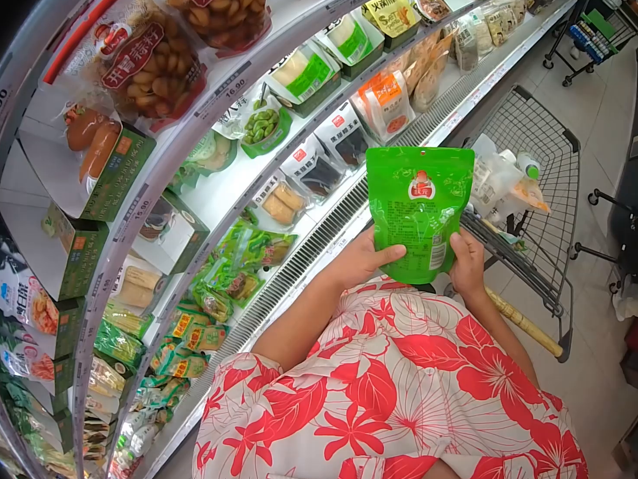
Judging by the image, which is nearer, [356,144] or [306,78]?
[306,78]

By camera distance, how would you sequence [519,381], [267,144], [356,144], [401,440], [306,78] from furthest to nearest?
[356,144], [267,144], [306,78], [519,381], [401,440]

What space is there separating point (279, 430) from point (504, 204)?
3.103 feet

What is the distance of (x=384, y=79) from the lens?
2.473ft

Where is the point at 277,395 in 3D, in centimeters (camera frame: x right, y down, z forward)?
(-4.5, 14.7, 22.3)

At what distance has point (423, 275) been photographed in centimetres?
38.6

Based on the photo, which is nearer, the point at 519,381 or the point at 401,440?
the point at 401,440

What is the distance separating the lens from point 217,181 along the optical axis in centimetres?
62.1

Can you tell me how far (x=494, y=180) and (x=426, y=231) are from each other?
24.69 inches

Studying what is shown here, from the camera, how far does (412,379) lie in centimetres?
21.5

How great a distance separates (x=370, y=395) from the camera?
0.653ft

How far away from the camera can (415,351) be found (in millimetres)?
271

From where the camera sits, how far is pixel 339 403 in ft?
0.65

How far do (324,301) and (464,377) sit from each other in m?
0.23

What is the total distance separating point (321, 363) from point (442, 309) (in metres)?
0.21

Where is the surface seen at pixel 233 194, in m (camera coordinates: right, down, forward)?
(-0.203, -0.107, 0.607)

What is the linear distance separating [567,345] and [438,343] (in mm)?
469

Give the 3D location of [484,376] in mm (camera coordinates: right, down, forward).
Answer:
(169, 143, 212)

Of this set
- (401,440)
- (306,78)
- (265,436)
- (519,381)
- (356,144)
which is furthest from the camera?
(356,144)

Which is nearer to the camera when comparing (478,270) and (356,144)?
(478,270)

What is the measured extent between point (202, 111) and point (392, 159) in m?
0.26

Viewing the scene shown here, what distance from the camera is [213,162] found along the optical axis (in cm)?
56.2

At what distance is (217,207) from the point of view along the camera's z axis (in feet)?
2.02
